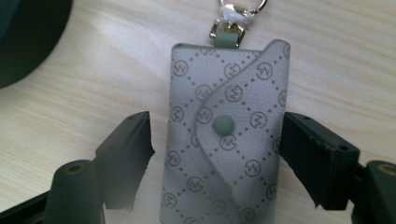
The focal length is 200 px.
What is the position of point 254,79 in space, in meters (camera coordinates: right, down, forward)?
(0.028, -0.016, 0.099)

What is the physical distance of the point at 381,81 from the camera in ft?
0.390

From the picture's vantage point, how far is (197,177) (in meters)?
0.108

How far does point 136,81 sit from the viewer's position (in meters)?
0.130

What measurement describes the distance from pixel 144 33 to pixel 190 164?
8.5 cm

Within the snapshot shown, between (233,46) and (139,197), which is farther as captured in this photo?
(139,197)

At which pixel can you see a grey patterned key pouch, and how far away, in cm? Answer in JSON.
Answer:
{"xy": [224, 140], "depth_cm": 10.0}

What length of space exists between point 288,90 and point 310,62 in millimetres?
21

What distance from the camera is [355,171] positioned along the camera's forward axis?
64 millimetres

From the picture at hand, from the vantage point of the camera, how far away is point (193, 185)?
10.9 cm

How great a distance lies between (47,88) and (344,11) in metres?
0.192

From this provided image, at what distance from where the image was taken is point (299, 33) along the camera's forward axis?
0.121 m

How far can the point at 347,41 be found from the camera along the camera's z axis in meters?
0.119

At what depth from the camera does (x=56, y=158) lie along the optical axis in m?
0.137

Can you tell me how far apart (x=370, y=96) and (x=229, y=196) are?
102 millimetres

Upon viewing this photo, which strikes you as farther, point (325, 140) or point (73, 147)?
point (73, 147)

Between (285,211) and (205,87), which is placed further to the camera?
(285,211)

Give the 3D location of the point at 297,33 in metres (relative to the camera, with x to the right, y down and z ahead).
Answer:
(0.060, -0.047, 0.121)
